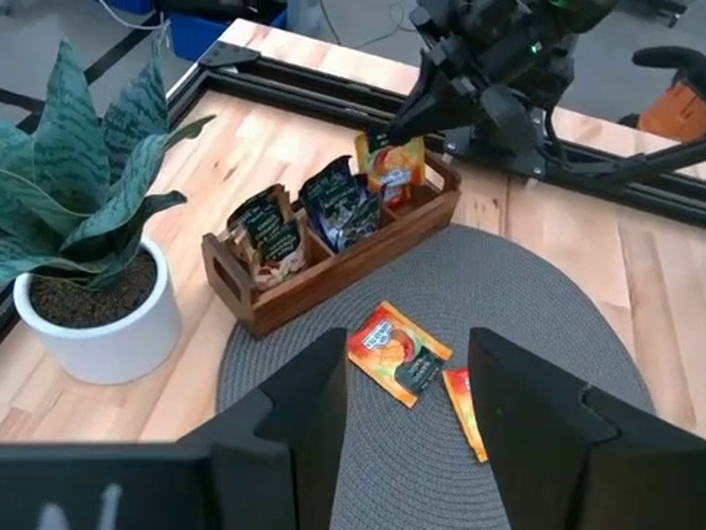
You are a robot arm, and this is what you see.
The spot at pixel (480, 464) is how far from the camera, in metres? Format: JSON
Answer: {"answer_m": 0.357}
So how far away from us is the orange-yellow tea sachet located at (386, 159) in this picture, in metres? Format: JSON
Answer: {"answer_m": 0.447}
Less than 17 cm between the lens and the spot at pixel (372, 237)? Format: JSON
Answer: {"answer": false}
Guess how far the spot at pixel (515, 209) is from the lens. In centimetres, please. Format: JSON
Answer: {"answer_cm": 54.2}
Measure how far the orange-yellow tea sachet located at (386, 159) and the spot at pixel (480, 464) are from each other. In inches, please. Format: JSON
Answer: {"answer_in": 10.8}
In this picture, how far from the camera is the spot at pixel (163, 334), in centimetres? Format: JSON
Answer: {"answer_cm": 35.5}
